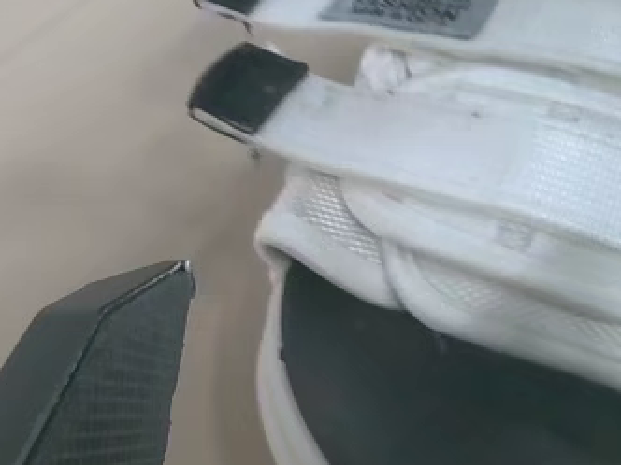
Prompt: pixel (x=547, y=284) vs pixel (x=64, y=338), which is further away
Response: Pixel (x=547, y=284)

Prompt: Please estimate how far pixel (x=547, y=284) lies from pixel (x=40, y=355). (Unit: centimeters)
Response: 8.4 centimeters

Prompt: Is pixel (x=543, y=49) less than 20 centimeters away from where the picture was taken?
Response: Yes

